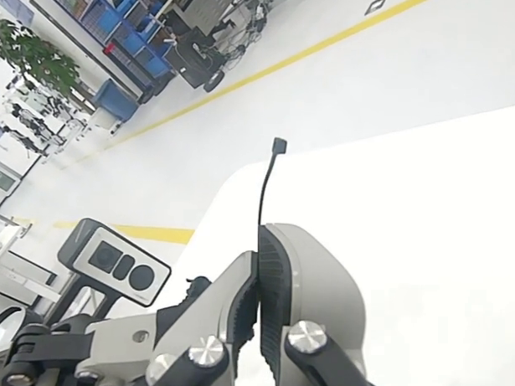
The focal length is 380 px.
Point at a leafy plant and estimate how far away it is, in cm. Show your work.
Position in the image: (17, 44)
Opposite edges: (21, 75), (44, 40)
Apparent size = √((44 − 21)² + (75 − 40)²) = 42 px
Real size ≈ 55.5 cm
Distance from the camera = focal length × real size / apparent size = 380 × 55.5 / 42 = 502.1 cm
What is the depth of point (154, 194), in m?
3.019
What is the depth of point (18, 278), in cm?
264.2
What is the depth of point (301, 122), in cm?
206.5
